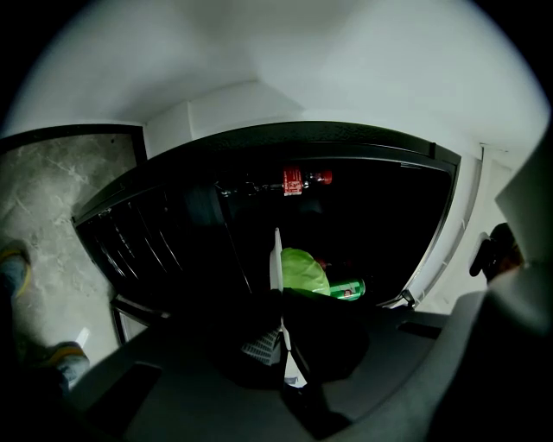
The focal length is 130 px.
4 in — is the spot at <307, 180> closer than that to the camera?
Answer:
no
